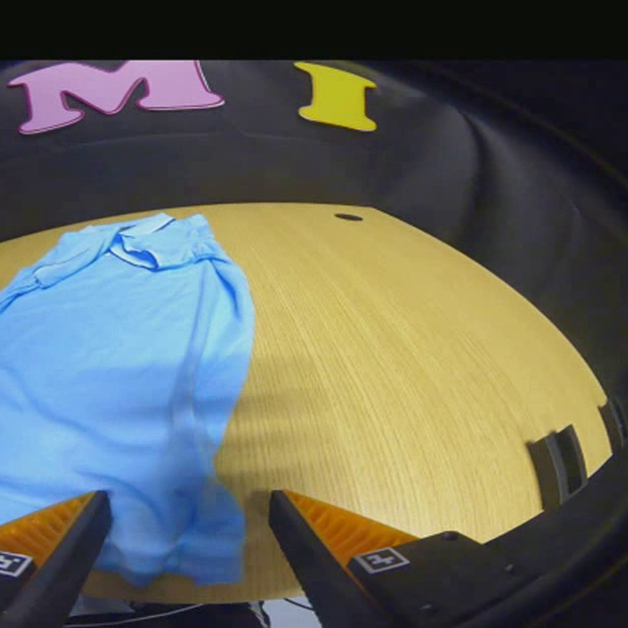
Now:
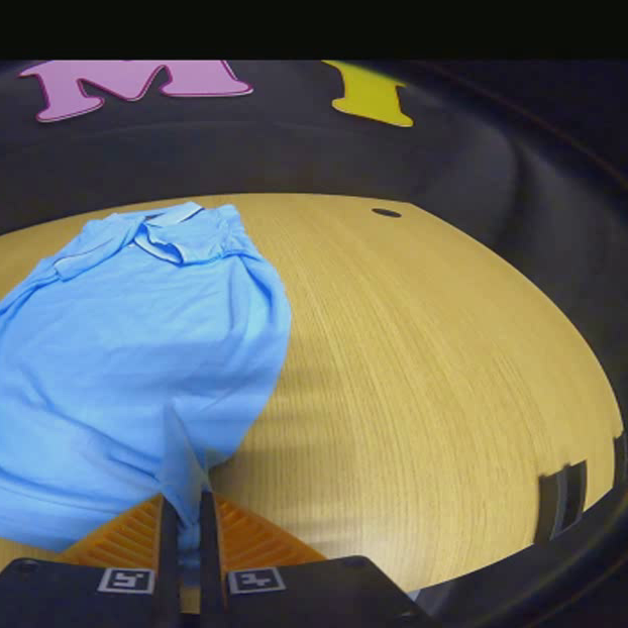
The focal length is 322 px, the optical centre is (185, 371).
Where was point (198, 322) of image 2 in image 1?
[174, 320]
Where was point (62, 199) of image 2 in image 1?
[36, 213]
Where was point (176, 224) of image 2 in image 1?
[149, 234]
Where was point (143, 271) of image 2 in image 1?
[120, 276]
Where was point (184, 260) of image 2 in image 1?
[158, 266]
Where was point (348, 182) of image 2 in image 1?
[313, 190]
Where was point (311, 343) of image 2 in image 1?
[283, 333]
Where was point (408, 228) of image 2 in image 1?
[370, 230]
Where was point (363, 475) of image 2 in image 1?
[346, 445]
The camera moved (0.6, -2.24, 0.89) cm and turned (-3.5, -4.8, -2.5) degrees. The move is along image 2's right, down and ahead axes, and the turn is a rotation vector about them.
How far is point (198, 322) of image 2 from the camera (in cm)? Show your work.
Match in image 1: (174, 320)
Lens distortion: too large to triangulate
Depth: about 26.8 cm
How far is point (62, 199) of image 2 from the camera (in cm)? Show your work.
Match in image 1: (36, 213)
Lens distortion: too large to triangulate
Depth: about 60.0 cm
